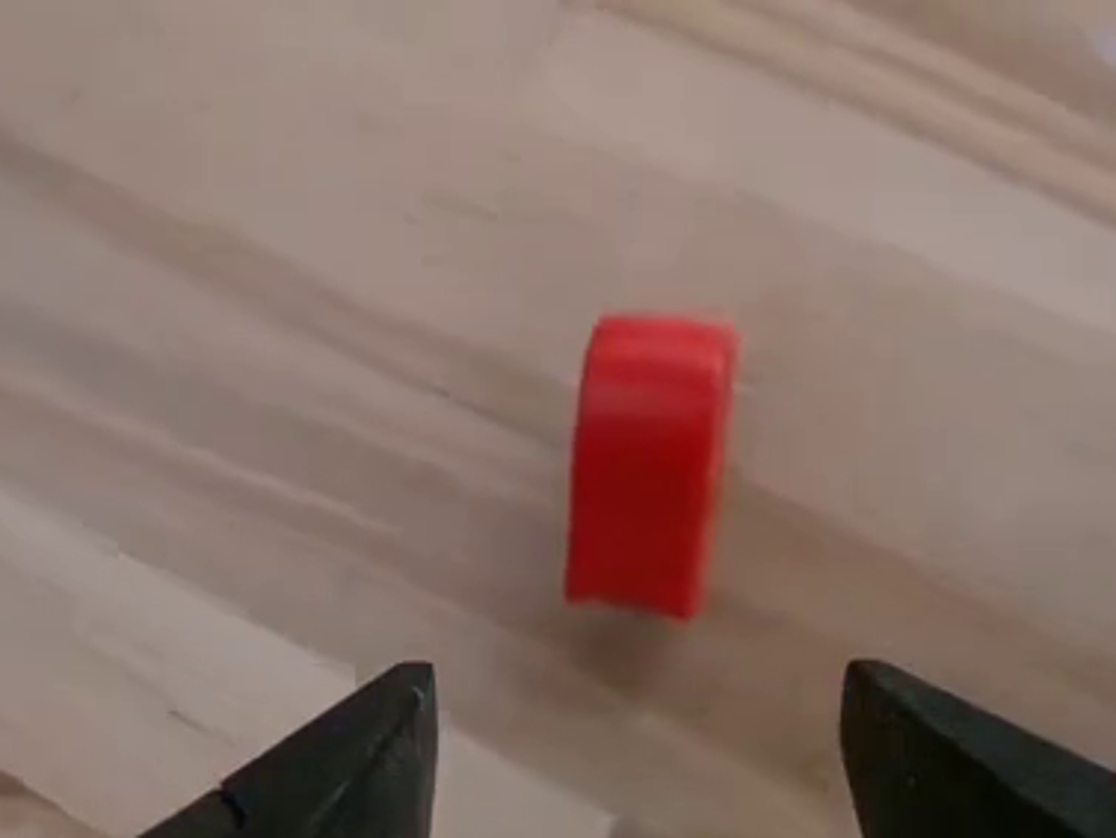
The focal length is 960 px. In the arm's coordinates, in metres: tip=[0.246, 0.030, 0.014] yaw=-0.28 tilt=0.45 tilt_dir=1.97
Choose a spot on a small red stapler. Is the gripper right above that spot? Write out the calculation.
Small red stapler: pixel (649, 460)
Spot straight below the gripper: (698, 658)
Gap right in the picture ≈ -0.003 m
Gap up in the picture ≈ 0.027 m
Picture right, in the arm's axes = (cos(yaw), sin(yaw)) = (cos(-0.28), sin(-0.28)) = (0.961, -0.276)
Picture up, in the arm's axes = (-sin(yaw), cos(yaw)) = (0.276, 0.961)
Move = gap right * picture right + gap up * picture up = -0.003 * (0.961, -0.276) + 0.027 * (0.276, 0.961) = (0.005, 0.027) m
Target = tip + move = (0.246, 0.030) + (0.005, 0.027) = (0.251, 0.057) m
Length of the move = sqrt(0.005^2 + 0.027^2) = 0.027 m
Lined up (within 0.02 m)? 0.027 >= 0.02, so no
